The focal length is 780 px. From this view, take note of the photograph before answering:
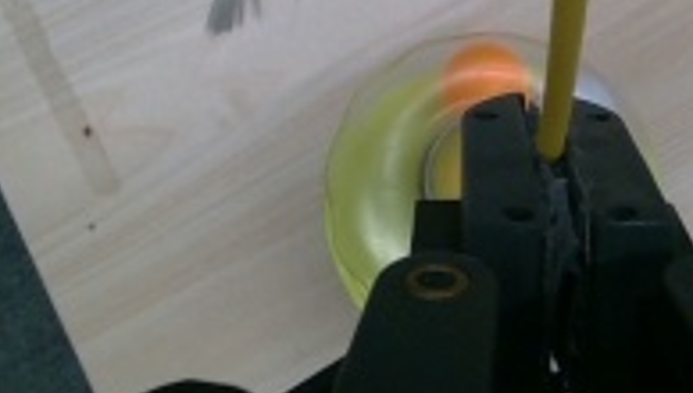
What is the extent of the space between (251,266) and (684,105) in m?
0.154

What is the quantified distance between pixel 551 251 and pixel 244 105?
19.4 cm

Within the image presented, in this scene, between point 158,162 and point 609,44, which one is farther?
point 158,162

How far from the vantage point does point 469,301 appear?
0.072 meters

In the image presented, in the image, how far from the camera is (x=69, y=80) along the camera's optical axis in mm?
280

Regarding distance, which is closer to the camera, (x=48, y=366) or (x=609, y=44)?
(x=609, y=44)

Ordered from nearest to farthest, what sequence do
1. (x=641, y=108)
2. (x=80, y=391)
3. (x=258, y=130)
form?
(x=641, y=108), (x=258, y=130), (x=80, y=391)

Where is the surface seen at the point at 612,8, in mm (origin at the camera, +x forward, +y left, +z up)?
(249, -90, 63)

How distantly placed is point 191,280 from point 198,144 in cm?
4.5

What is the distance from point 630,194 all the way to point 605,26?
18.1 cm

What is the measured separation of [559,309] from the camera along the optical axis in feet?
0.291

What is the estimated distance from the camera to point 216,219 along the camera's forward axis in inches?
10.68

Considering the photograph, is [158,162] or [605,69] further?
[158,162]

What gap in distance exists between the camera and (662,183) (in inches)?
9.72

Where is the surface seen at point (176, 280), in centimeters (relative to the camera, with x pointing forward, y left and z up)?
(27.3, 5.5, -2.7)

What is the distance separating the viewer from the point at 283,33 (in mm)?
268

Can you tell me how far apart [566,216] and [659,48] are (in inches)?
7.07

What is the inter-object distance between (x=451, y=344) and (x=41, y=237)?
0.241 meters

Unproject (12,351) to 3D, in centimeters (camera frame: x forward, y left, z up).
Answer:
(97.5, 37.5, -17.4)

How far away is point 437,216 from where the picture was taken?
9.9 centimetres

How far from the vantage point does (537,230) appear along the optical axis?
3.33 inches

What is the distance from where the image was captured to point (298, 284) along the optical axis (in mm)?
266

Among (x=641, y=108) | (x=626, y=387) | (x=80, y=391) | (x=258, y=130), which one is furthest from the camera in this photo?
(x=80, y=391)
